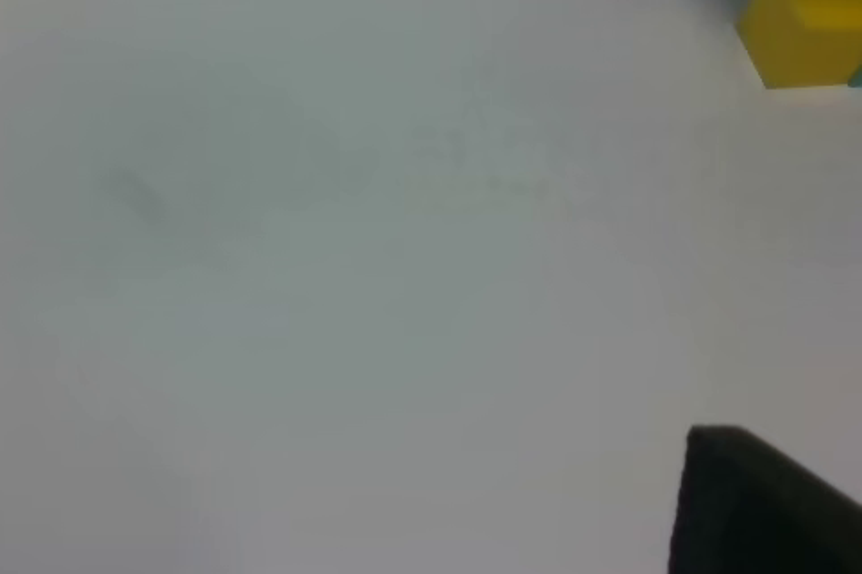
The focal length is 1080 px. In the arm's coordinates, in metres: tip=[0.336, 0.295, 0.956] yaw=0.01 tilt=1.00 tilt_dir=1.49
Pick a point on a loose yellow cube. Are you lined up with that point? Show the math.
Loose yellow cube: pixel (805, 24)
Spot straight below the gripper: below the picture
Offset right in the picture ~ 0.226 m
Offset up in the picture ~ 0.254 m
Picture right, in the arm's axes = (cos(yaw), sin(yaw)) = (cos(0.01), sin(0.01)) = (1.000, 0.010)
Picture up, in the arm's axes = (-sin(yaw), cos(yaw)) = (-0.010, 1.000)
Move = offset right * picture right + offset up * picture up = 0.226 * (1.000, 0.010) + 0.254 * (-0.010, 1.000) = (0.223, 0.256) m
Goal = tip + move = (0.336, 0.295) + (0.223, 0.256) = (0.559, 0.551) m
Length of the move = sqrt(0.223**2 + 0.256**2) = 0.340 m
Lined up (within 0.02 m)? 0.340 >= 0.02, so no
